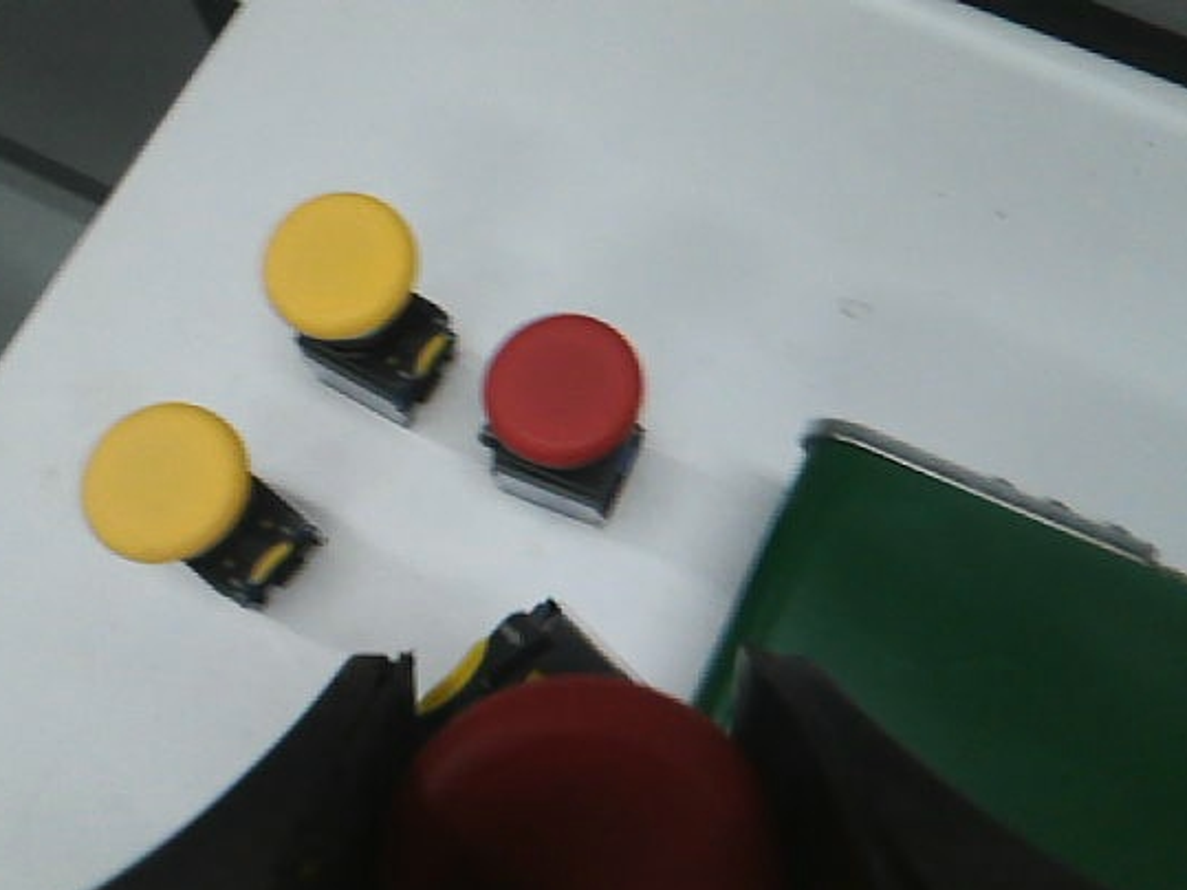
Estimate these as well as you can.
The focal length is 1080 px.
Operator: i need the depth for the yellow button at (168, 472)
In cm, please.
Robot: 24.9 cm.
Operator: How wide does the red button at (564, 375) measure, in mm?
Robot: 37 mm.
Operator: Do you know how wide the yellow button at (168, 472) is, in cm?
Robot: 3.7 cm.
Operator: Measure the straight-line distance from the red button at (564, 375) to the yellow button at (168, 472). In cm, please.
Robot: 9.4 cm.
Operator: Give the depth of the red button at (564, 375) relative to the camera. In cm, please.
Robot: 25.3 cm.
